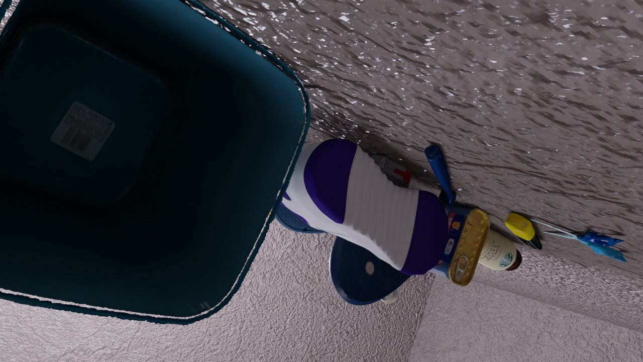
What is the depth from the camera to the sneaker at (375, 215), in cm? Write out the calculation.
Opposite edges: (295, 166), (446, 242)
Actual size across the line of sight ≈ 18.1 cm
Apparent size = √((446 − 295)² + (242 − 166)²) = 169 px
Focal length ≈ 460 px
Depth = focal length × actual size ÷ apparent size = 460 × 18.1 ÷ 169 = 49.3 cm
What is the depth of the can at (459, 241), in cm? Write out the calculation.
Opposite edges: (471, 206), (457, 284)
Actual size across the line of sight ≈ 10.4 cm
Apparent size = √((471 − 457)² + (284 − 206)²) = 79 px
Depth = focal length × actual size ÷ apparent size = 460 × 10.4 ÷ 79 = 60.6 cm
